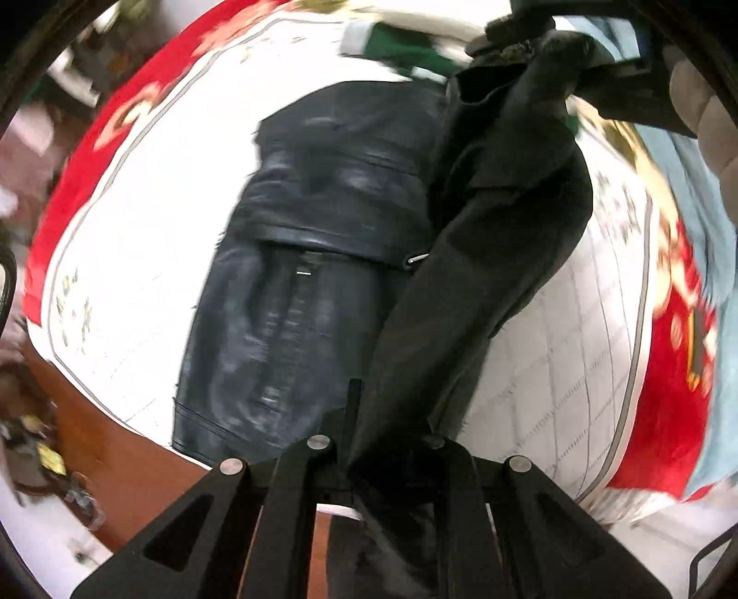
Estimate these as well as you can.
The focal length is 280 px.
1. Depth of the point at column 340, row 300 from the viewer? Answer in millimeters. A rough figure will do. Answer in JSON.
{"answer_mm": 225}
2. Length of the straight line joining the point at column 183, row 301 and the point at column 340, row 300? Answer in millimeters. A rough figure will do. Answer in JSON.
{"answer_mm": 160}
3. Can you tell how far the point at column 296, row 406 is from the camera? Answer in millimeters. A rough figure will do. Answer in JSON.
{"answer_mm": 211}
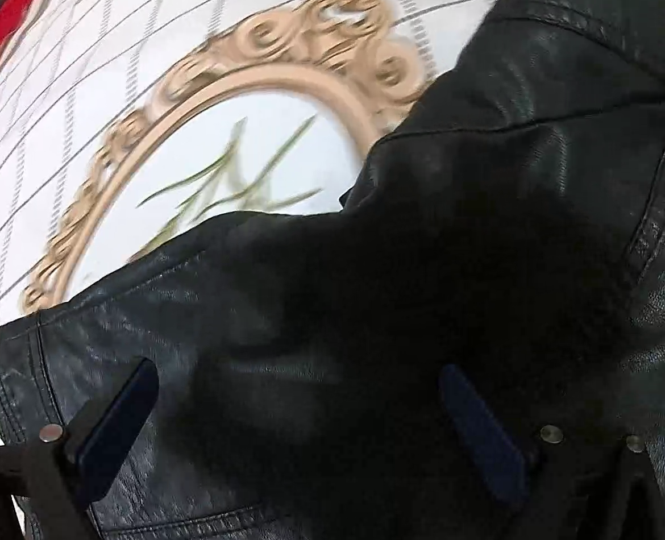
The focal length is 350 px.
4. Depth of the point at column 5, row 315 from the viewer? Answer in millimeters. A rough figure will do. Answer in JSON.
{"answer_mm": 159}
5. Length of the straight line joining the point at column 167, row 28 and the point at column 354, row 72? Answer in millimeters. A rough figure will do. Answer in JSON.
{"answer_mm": 145}
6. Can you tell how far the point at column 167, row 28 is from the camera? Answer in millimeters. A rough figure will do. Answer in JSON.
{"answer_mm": 182}
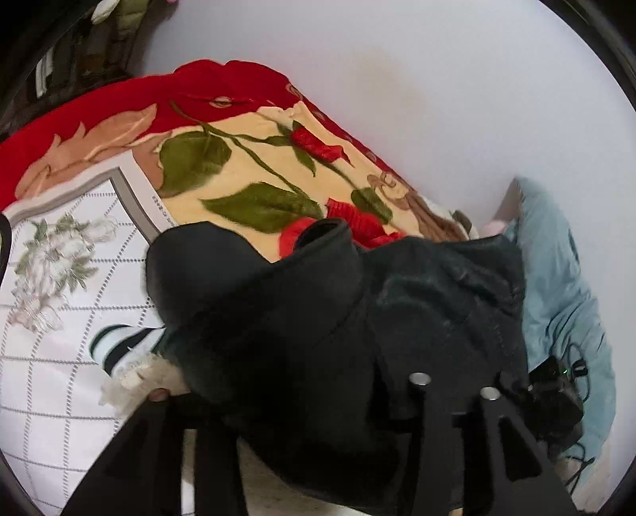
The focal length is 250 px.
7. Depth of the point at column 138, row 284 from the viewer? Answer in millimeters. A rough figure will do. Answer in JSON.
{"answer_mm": 196}
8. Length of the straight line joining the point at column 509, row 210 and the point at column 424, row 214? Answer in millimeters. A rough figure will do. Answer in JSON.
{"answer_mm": 317}
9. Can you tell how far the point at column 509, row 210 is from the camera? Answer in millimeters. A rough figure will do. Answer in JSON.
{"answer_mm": 577}
